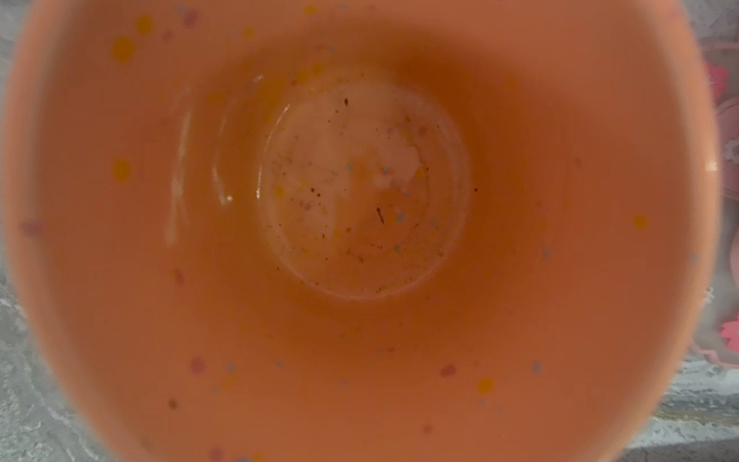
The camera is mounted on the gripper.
Need to know if point (98, 457) is further from the camera than the peach-orange mug located at (362, 184). Answer in JSON.
Answer: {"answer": true}
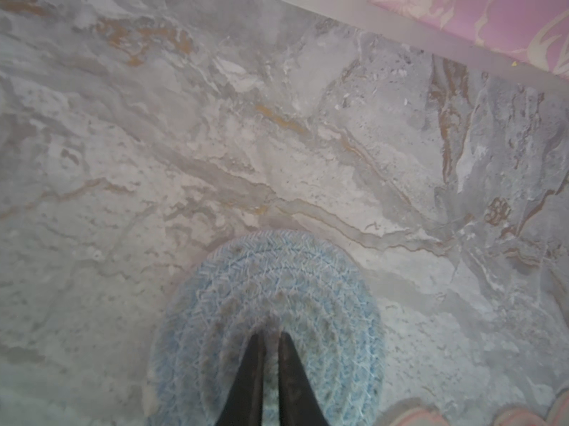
Need to know if the pale blue-grey woven round coaster located at (266, 281) is further from the camera than point (403, 294). Answer in JSON.
Answer: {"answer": false}
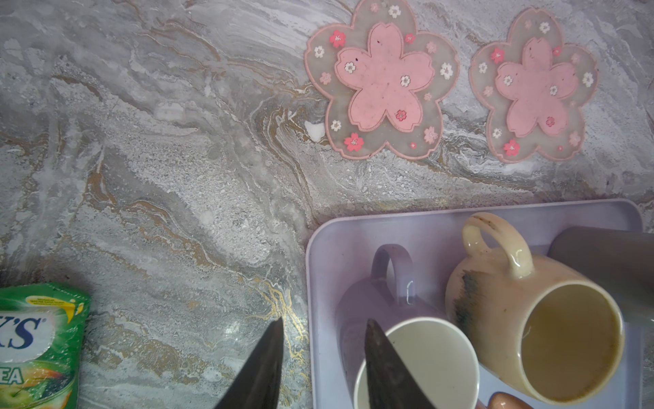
Need to know if the tray located at (319, 270) is further from the camera than point (508, 330). Answer in JSON.
Answer: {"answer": true}
